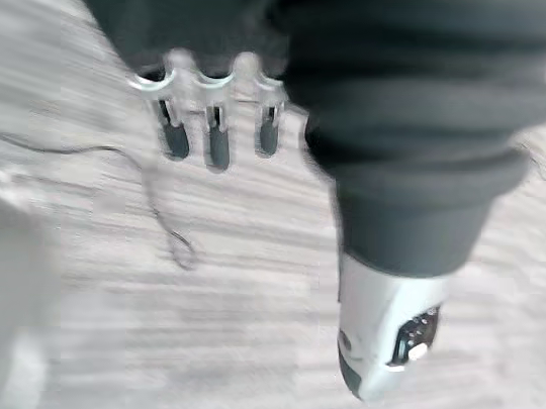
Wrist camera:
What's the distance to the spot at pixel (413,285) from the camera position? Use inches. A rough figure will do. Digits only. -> 3
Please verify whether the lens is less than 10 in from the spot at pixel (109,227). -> no
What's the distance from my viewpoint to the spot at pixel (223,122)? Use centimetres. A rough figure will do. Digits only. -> 17
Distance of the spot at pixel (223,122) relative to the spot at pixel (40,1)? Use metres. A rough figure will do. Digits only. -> 0.61
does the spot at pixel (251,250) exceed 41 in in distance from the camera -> no
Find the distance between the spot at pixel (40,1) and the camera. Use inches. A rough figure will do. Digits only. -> 21
